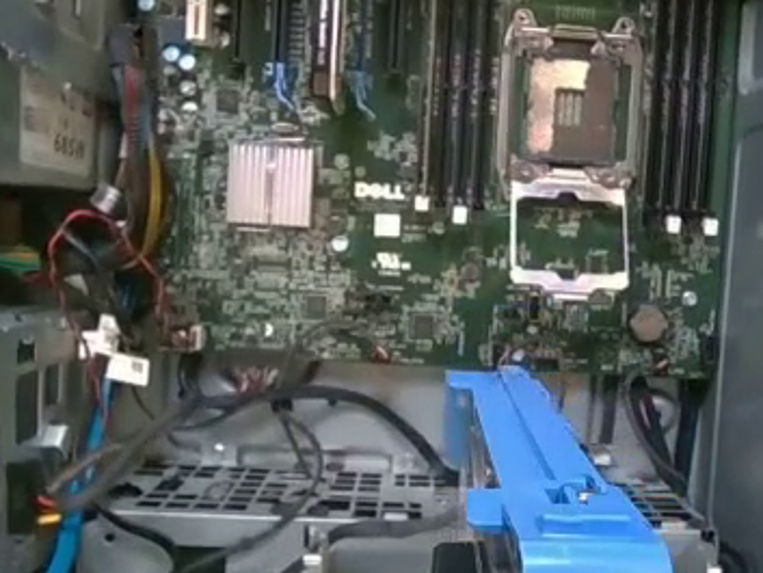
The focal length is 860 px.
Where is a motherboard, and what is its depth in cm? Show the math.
Location: (446, 44)
Opposite edges: (160, 64), (732, 92)
Apparent size = √((732 − 160)² + (92 − 64)²) = 573 px
Physical size ≈ 31.1 cm
Distance = focal length × physical size ÷ apparent size = 860 × 31.1 ÷ 573 = 46.7 cm
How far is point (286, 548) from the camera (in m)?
0.40
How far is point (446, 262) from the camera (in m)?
0.47
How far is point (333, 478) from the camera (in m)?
0.47
